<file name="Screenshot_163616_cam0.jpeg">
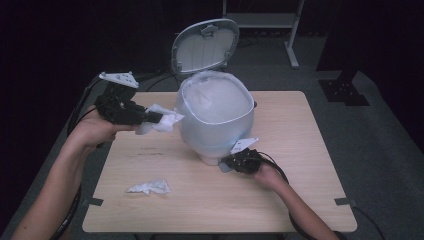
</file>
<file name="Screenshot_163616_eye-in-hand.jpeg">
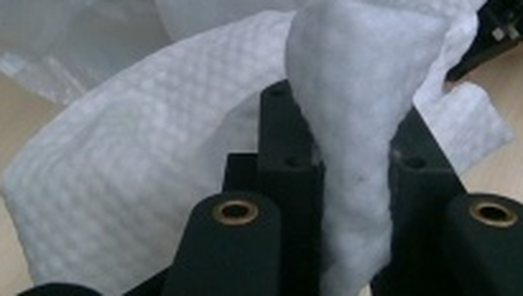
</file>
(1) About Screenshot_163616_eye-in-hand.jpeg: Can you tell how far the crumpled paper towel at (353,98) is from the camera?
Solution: Looks like 81 millimetres.
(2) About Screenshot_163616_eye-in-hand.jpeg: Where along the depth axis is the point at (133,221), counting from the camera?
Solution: Close to 123 millimetres.
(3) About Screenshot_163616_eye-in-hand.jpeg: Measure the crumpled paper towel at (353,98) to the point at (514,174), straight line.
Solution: They're about 382 millimetres apart.
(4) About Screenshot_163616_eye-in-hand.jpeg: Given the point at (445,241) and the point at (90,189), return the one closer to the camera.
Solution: The closer one is the point at (445,241).
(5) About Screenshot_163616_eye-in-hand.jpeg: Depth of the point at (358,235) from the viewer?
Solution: 81 millimetres or so.
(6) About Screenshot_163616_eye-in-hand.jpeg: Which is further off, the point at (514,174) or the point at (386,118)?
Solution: The point at (514,174) is deeper.
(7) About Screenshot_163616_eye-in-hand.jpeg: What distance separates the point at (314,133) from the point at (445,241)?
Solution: I'd say 25 millimetres.
